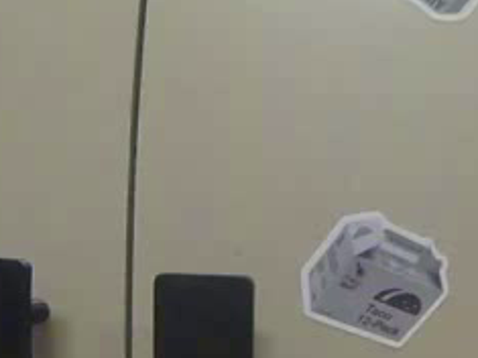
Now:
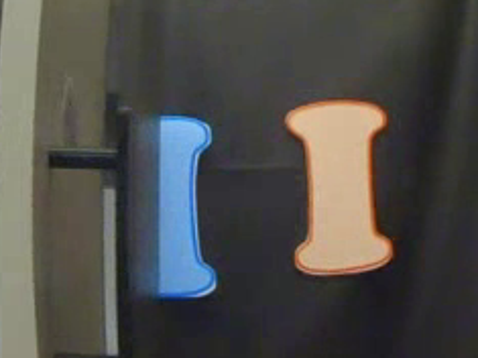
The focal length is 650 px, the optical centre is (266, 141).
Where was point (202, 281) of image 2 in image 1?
out of view
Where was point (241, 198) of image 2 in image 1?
out of view
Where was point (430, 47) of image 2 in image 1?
out of view
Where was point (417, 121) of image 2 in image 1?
out of view
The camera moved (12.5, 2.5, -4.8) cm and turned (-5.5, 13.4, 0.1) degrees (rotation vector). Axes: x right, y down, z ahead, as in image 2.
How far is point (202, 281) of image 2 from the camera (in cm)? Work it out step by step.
Match in image 1: out of view, so can't triangulate
Depth by eye ≈ 101.0 cm
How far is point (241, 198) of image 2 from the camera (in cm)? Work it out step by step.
Match in image 1: out of view, so can't triangulate
Depth by eye ≈ 105.4 cm
